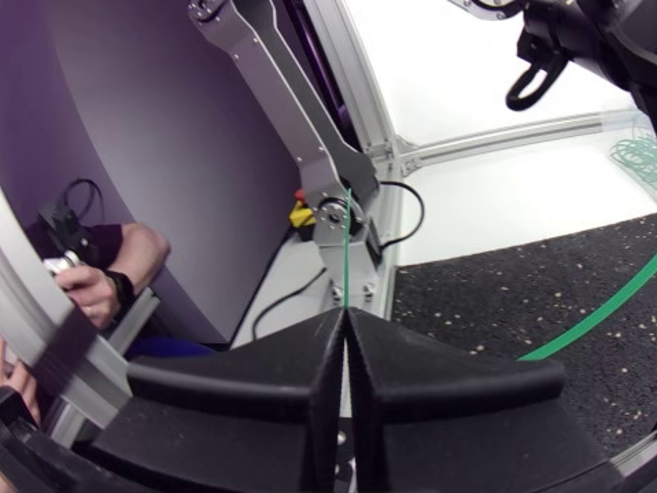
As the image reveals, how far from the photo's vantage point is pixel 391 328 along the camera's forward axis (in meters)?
0.077

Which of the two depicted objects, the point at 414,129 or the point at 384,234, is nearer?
the point at 384,234

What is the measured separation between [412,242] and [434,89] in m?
0.374

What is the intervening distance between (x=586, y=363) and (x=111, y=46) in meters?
1.613

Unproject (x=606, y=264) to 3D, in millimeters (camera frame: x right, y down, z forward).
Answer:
(317, 26, 251)

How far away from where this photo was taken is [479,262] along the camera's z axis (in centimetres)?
35.2

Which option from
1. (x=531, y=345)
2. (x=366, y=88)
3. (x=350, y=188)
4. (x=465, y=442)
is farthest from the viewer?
(x=366, y=88)

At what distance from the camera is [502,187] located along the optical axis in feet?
1.574

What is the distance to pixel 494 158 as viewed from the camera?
1.878 ft

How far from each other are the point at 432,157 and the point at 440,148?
2.7cm

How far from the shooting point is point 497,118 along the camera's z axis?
588 mm

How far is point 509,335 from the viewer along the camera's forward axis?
0.849 ft

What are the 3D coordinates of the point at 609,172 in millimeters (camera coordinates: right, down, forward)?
(496, -126, 373)

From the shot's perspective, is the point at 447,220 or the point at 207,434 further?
the point at 447,220

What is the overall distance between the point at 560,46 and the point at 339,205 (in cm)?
24.2

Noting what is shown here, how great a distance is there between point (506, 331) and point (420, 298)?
0.112m

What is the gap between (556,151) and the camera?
49.7 centimetres

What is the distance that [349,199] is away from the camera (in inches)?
12.24

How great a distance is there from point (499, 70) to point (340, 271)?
56.0 centimetres

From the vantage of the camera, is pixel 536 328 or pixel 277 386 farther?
pixel 536 328

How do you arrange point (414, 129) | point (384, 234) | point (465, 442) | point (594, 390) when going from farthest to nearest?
point (414, 129) → point (384, 234) → point (594, 390) → point (465, 442)

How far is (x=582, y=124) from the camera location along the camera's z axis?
49.2 centimetres

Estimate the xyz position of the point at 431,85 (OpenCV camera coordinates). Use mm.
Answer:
(221, -350, 589)
